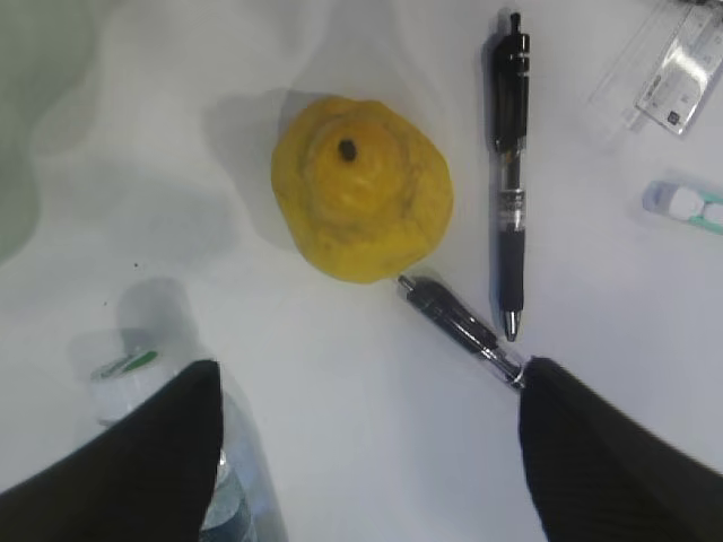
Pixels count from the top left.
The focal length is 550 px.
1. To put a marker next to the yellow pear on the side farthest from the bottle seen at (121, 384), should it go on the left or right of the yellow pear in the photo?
right
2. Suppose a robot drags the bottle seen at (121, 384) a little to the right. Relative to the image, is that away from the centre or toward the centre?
toward the centre
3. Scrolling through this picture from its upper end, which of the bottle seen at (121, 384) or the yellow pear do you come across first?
the yellow pear
